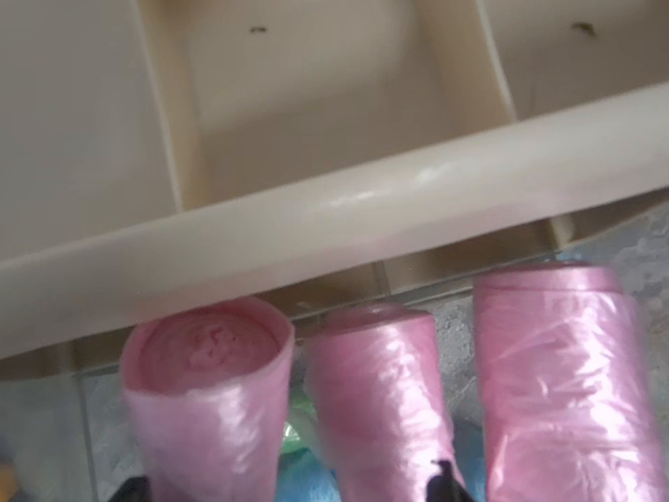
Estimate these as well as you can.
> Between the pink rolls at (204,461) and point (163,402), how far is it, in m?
0.013 m
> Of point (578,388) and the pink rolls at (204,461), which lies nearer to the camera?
The pink rolls at (204,461)
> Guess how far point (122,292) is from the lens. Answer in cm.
7.3 cm
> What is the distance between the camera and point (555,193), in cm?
7.3 cm
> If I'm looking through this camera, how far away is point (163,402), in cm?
8.3 cm
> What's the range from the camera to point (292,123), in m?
0.093 m
